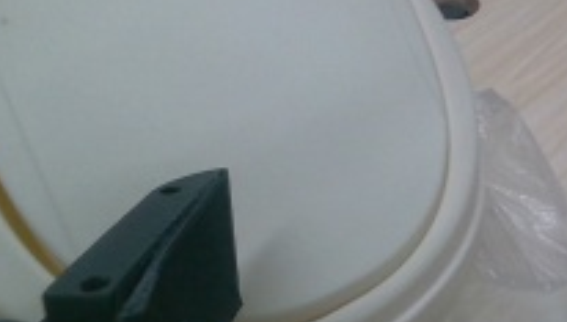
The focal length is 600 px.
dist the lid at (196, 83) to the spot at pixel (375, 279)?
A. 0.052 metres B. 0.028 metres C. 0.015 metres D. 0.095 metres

A

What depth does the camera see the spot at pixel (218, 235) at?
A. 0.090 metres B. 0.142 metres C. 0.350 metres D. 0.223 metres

A

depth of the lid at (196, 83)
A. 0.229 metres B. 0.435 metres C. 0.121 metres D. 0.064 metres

C

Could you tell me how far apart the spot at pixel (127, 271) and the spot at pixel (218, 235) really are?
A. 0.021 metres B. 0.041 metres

A

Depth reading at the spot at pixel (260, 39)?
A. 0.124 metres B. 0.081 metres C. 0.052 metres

A

